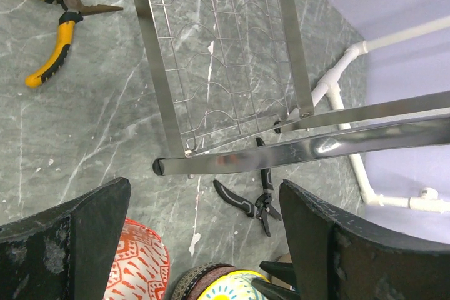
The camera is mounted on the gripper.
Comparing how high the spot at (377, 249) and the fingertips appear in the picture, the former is lower.
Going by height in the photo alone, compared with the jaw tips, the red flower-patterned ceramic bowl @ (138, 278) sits lower.
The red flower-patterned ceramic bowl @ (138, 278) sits 17.5 cm from the gripper's fingertips.
